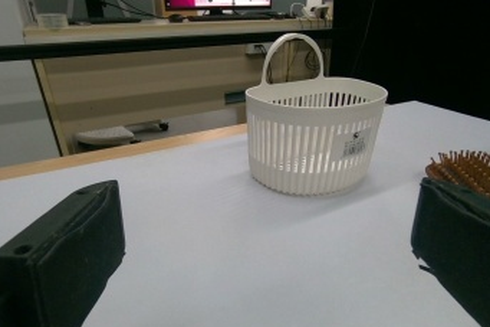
1. What would you say the width of the small white slotted basket @ (313,118) is? Roughly is fine.
6 inches
